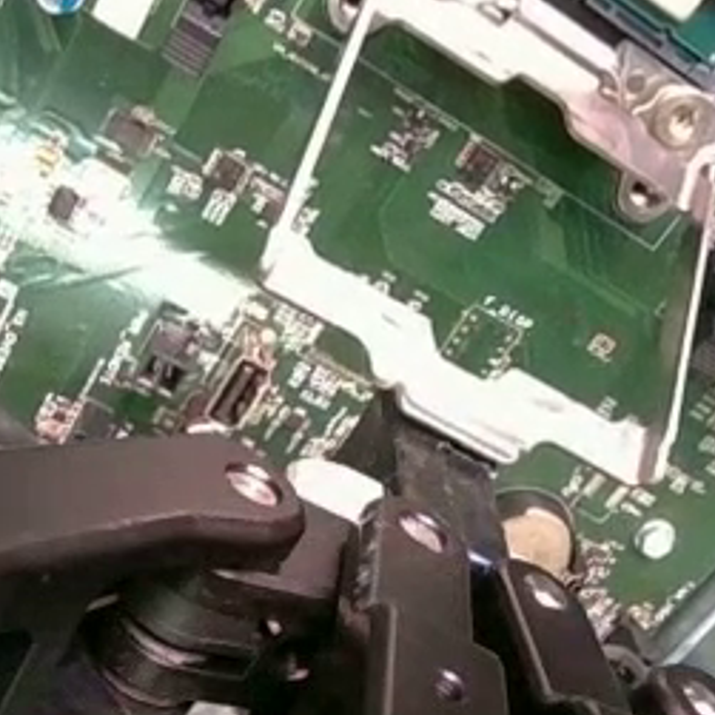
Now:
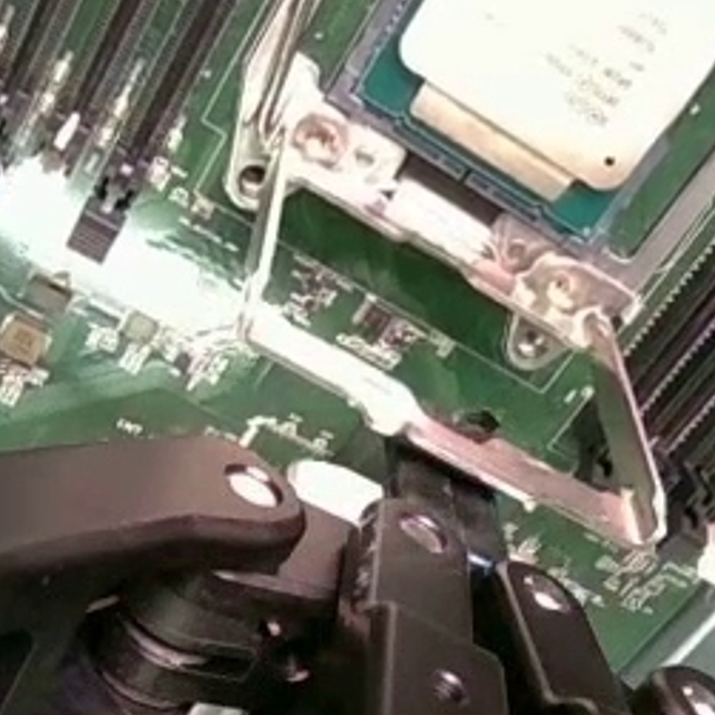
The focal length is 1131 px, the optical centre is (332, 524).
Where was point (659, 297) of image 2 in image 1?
out of view
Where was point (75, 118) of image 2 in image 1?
out of view
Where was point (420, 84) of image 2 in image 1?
out of view
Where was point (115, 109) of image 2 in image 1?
out of view
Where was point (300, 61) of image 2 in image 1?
out of view
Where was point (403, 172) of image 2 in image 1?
out of view
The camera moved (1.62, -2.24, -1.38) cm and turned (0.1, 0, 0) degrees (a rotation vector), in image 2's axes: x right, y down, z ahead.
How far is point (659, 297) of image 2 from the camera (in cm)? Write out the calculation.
In image 1: out of view, so can't triangulate
Depth ≈ 19.5 cm
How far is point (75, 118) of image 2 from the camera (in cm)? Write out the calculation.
In image 1: out of view, so can't triangulate
Depth ≈ 17.2 cm
